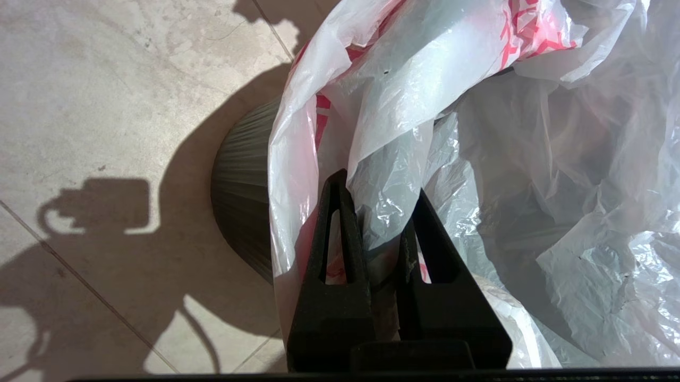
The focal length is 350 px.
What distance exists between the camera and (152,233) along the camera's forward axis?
0.35 metres

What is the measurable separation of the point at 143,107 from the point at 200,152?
6.6 centimetres

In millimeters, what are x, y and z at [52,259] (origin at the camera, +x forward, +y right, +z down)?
(312, -259, 59)

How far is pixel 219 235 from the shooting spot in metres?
0.38

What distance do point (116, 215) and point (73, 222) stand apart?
34 millimetres

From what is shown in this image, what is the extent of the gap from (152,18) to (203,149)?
13.7cm

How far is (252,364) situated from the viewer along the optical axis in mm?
400

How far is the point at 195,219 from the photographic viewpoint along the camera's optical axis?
365mm

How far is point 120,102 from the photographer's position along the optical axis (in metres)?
0.33

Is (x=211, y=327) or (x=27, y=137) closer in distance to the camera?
(x=27, y=137)

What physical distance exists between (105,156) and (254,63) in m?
0.18

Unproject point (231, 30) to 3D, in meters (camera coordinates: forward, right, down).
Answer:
(0.379, -0.118, -0.180)

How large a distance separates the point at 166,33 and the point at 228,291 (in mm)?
279

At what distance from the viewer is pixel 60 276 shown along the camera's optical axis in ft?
1.03

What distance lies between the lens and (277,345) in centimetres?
41.5

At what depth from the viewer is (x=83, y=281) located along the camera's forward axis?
0.32 meters

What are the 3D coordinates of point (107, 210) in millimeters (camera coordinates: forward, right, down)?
(330, -222, 16)

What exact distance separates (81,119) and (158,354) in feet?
0.79

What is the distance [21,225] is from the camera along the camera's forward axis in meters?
0.30
